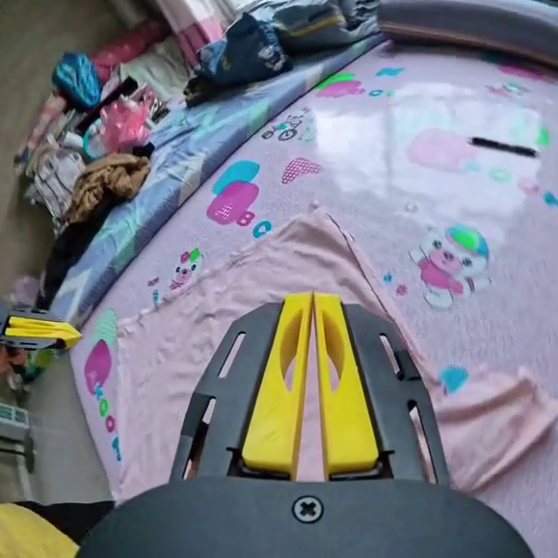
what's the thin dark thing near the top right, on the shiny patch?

it's a thin black stick-like object, maybe a pen or marker.

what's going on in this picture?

a black and yellow gripper is held over a pink piece of fabric spread on a surface with a cartoon print, with a messy pile of clothes and other items off to the left.

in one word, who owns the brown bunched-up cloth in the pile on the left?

unknown

Give me the range from the camera to the point located at 225,309.

The point located at 225,309 sits about 24.7 inches away.

The point located at 504,410 and the point located at 225,309: distance?

Somewhere around 23.3 inches.

How far into the scene is the surface at 239,91, counting from the camera?

About 48.9 inches.

